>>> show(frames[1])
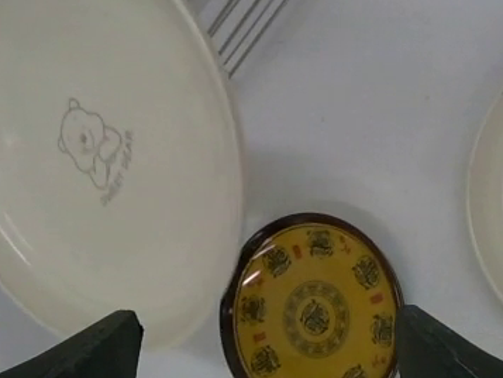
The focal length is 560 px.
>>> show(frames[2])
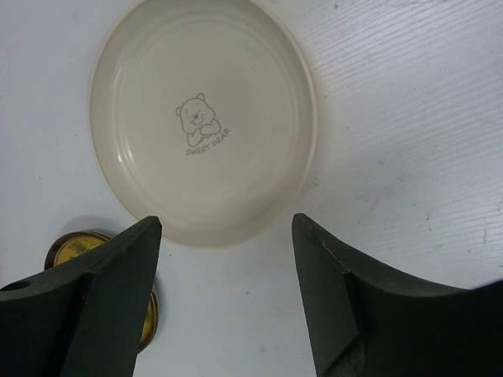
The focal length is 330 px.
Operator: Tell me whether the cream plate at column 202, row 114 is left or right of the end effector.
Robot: Left, I think.
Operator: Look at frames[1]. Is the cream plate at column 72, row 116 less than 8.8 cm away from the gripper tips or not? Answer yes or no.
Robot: No
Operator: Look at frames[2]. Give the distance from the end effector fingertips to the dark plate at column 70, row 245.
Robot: The fingertips are 28.3 cm from the dark plate at column 70, row 245.
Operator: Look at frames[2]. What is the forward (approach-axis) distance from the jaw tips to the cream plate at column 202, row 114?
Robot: It's 14.0 cm.
